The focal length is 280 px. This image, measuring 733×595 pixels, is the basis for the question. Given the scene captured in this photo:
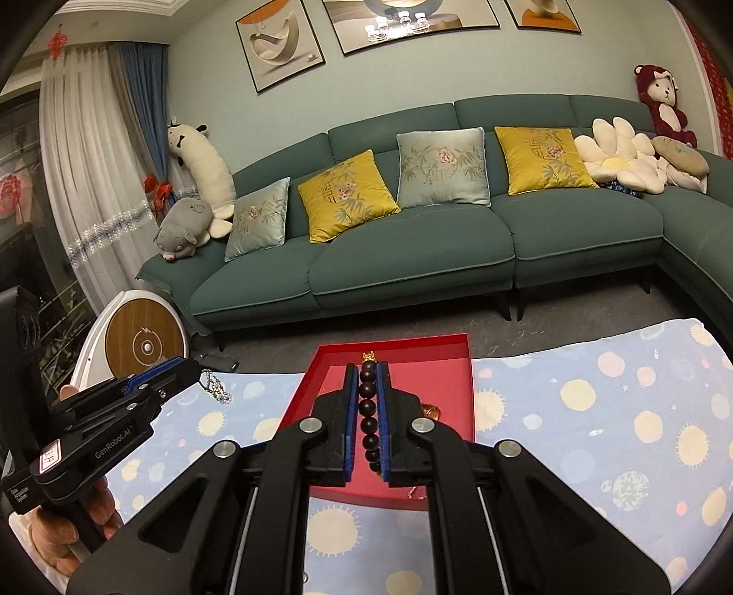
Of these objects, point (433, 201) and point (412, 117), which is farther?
point (412, 117)

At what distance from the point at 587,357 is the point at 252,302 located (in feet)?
3.555

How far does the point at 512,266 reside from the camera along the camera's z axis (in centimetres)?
81.0

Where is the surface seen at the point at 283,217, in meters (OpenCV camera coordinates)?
(-0.419, -0.403, 1.342)

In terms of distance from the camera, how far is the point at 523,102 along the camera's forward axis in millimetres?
1042

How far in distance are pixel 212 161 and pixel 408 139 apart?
1321 millimetres

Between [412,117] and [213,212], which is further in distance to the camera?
[213,212]

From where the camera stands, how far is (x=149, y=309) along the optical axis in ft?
3.341

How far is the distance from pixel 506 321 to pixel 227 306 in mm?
1151

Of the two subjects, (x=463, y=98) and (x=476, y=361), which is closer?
(x=476, y=361)

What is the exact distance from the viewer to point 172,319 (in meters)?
1.144

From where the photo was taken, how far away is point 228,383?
50.9 centimetres

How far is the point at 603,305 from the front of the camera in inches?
33.02

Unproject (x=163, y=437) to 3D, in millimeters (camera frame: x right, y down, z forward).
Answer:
(-408, 282, 402)

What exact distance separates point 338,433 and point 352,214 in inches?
46.76

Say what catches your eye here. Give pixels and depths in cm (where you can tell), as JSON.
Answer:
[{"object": "tray", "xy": [394, 344], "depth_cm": 42.2}, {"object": "dark bead bracelet", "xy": [368, 412]}, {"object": "earring", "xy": [214, 388]}]

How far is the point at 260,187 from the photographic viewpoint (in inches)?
61.06

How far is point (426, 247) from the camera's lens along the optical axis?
877mm
